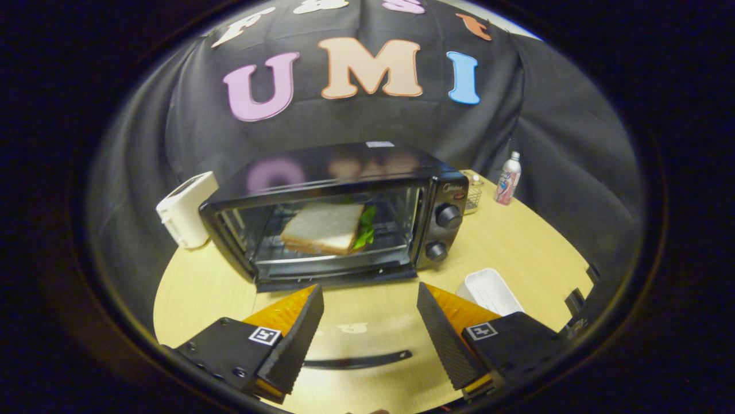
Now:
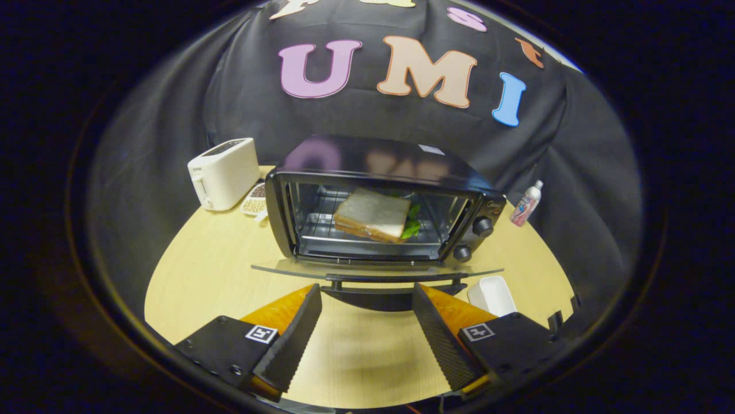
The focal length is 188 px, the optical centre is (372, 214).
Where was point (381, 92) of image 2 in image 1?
[328, 98]
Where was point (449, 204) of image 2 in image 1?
[404, 198]
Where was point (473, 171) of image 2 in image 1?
[426, 157]
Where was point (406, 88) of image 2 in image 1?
[352, 89]
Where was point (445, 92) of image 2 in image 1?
[394, 83]
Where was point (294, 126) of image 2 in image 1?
[252, 150]
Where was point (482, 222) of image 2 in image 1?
[446, 211]
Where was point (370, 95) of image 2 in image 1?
[318, 103]
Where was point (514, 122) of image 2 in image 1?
[475, 99]
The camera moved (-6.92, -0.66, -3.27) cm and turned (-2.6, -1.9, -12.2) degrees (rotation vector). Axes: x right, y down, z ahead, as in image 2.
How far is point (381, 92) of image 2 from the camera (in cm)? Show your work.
In image 1: (328, 98)
Lens distortion: too large to triangulate
Depth ≈ 53.1 cm
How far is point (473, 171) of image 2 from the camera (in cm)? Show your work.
In image 1: (426, 157)
Lens distortion: too large to triangulate
Depth ≈ 30.4 cm
